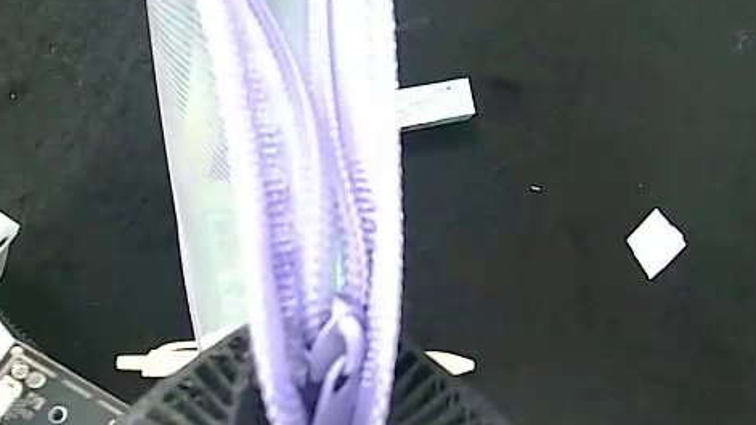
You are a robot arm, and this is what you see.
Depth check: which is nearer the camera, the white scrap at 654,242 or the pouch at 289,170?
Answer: The pouch is closest.
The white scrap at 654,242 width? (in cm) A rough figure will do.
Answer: Best guess: 2 cm.
